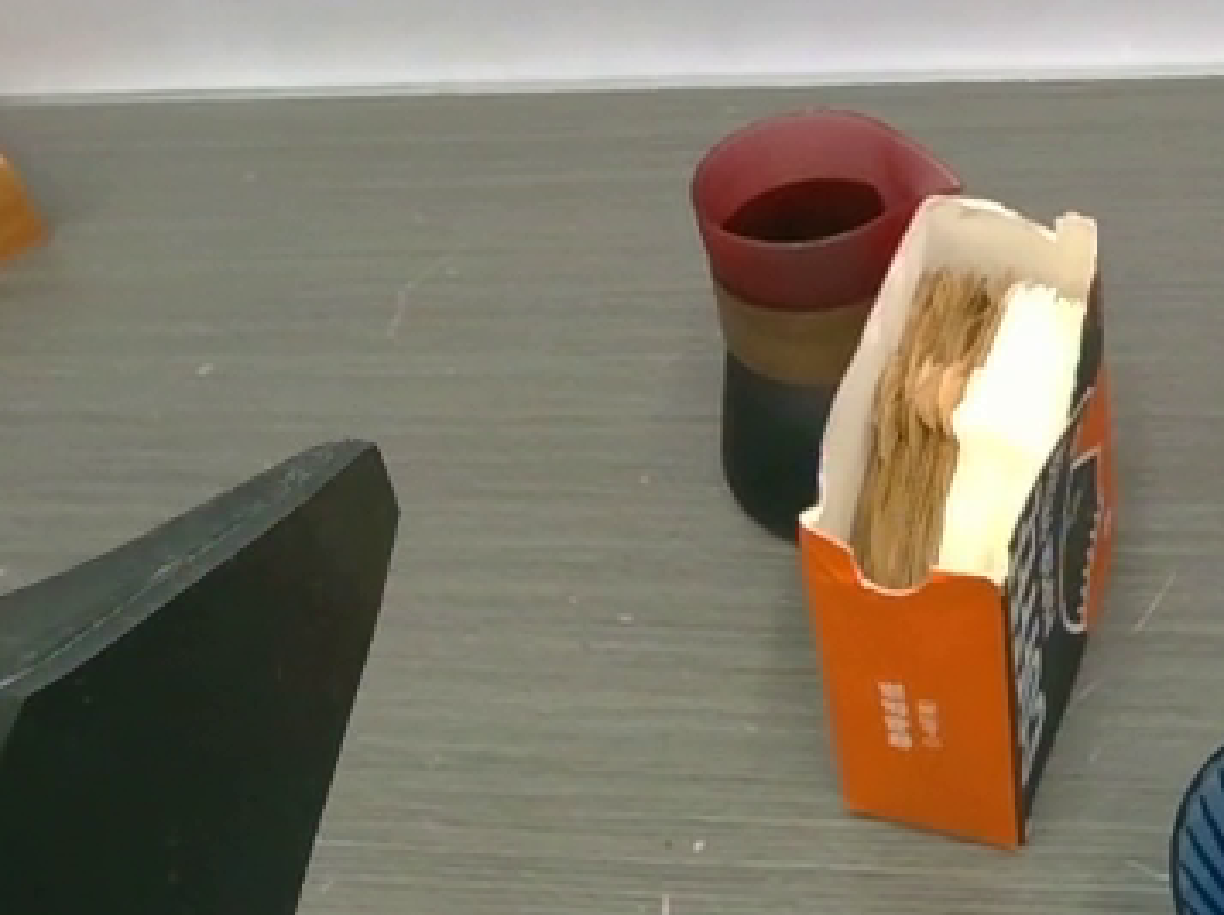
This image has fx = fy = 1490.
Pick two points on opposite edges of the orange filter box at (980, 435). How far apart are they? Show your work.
Actual size ~ 17.7 cm
Edges: (889, 816), (1032, 223)
Apparent size = sqrt((1032 - 889)**2 + (816 - 223)**2) = 610 px
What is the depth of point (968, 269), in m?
0.440
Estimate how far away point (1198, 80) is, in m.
0.715
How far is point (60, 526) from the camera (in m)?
0.573
